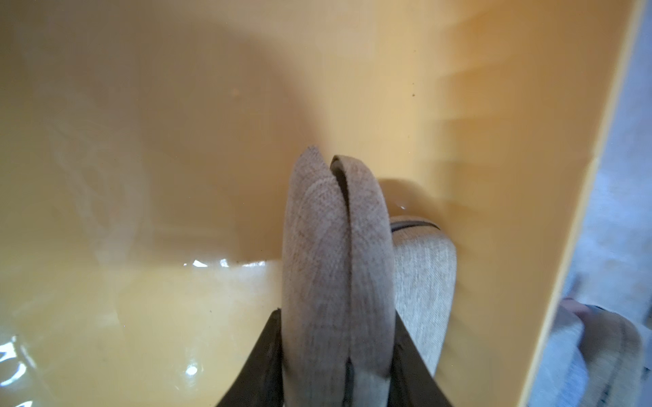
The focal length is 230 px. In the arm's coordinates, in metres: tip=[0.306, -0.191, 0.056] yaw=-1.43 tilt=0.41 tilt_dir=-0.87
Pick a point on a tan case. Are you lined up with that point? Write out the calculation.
Tan case: at (335, 246)
Going straight down, the gripper lands at: (304, 274)
Offset right in the picture: about -0.006 m (measured parallel to the ground, though from here the point appears right of the landing spot)
Offset up in the picture: about 0.045 m
Picture right, in the arm's axes = (cos(yaw), sin(yaw)) = (cos(-1.43), sin(-1.43)) = (0.140, -0.990)
Picture up, in the arm's axes = (-sin(yaw), cos(yaw)) = (0.990, 0.140)
Move = offset right * picture right + offset up * picture up = -0.006 * (0.140, -0.990) + 0.045 * (0.990, 0.140) = (0.044, 0.012) m
Target = tip + move = (0.306, -0.191) + (0.044, 0.012) = (0.350, -0.179) m
Length of the move = sqrt(0.044^2 + 0.012^2) = 0.046 m
Lined up (within 0.02 m)? 0.046 >= 0.02, so no
